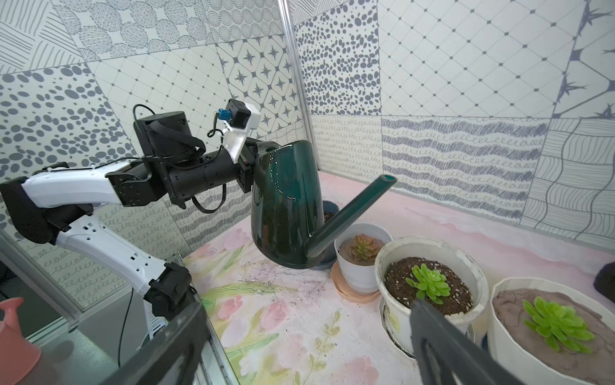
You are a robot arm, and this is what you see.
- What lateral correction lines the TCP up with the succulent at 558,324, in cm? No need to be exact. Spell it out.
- thirty-three centimetres to the right
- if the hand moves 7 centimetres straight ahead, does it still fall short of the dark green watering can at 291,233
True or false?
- true
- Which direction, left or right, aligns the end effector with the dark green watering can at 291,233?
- left
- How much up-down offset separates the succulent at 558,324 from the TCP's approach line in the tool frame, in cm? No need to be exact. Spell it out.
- nineteen centimetres down
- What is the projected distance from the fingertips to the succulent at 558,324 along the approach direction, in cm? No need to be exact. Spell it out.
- twelve centimetres
